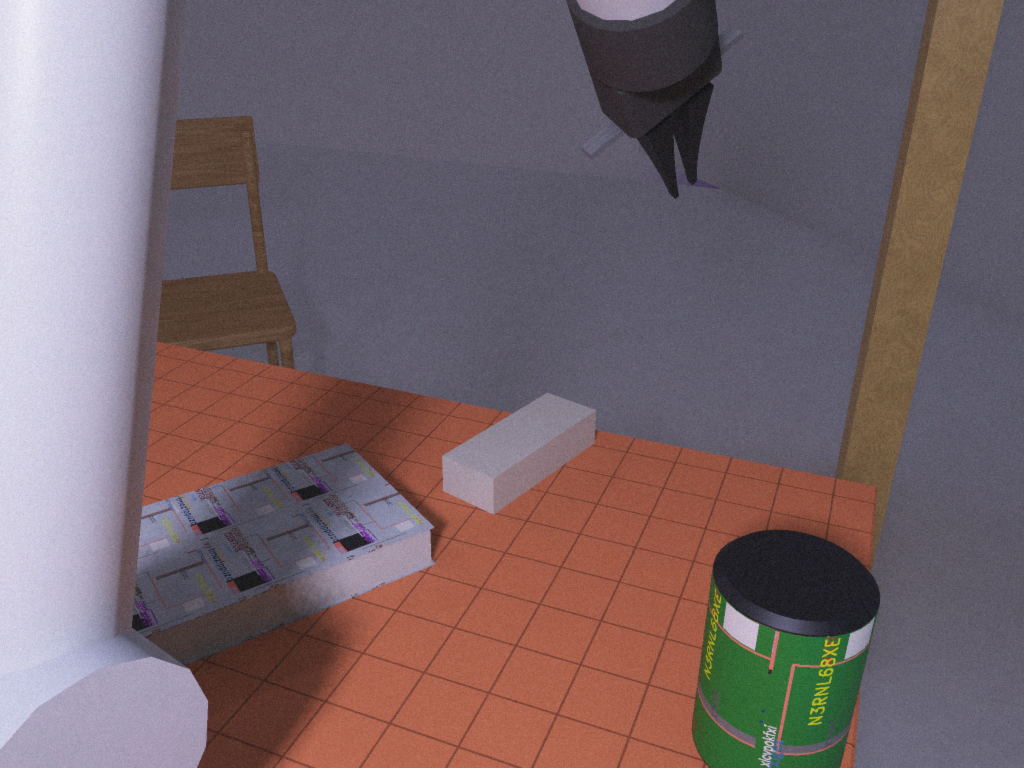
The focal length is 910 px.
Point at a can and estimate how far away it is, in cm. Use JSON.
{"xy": [782, 652], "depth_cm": 39.1}
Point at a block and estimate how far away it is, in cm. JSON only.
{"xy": [518, 452], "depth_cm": 66.2}
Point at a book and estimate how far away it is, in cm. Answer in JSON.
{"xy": [270, 551], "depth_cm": 55.6}
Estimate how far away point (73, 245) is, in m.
0.256
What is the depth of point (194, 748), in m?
0.328
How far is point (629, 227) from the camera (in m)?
4.292
